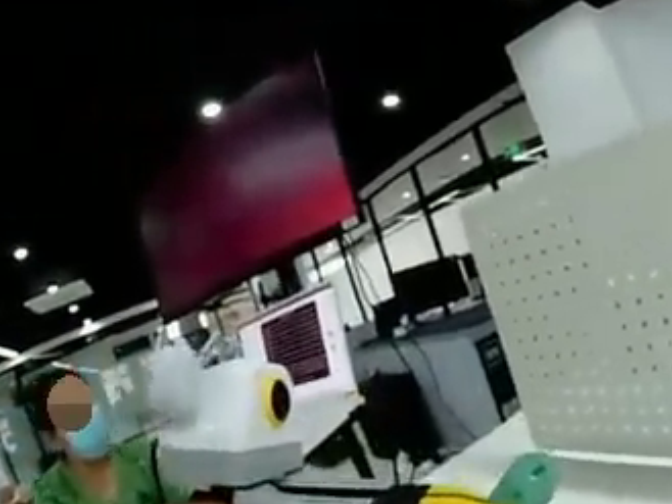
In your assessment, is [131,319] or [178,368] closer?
[178,368]

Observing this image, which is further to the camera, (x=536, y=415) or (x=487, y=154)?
(x=487, y=154)

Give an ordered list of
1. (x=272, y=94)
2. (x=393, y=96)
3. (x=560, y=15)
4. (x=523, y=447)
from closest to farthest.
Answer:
(x=523, y=447)
(x=272, y=94)
(x=560, y=15)
(x=393, y=96)

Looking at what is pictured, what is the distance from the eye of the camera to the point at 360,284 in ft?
19.37

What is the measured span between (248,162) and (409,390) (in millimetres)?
2141

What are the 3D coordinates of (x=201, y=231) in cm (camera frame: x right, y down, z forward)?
(-29.4, -5.2, 90.8)

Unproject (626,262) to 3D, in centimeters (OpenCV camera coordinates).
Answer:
(28.8, 0.1, 36.5)

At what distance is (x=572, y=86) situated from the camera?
2.37m

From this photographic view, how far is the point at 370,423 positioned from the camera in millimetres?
2741

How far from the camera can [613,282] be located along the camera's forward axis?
38.2 centimetres

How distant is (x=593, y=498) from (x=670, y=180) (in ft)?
1.17

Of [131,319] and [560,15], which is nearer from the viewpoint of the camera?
[560,15]

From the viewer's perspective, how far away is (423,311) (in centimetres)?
301.1

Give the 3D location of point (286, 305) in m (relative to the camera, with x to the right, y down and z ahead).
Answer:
(-0.108, 0.112, 0.938)

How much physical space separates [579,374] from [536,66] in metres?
2.79

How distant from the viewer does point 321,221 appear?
73.9cm

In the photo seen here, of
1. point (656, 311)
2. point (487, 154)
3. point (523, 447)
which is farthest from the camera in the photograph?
point (487, 154)

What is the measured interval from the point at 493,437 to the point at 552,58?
8.899 feet

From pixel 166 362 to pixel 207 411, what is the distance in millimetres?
35

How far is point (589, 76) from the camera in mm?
2253

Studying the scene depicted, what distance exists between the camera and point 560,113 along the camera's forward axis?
8.171 ft

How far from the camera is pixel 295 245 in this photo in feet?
2.55

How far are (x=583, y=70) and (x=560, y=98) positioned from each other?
0.26m
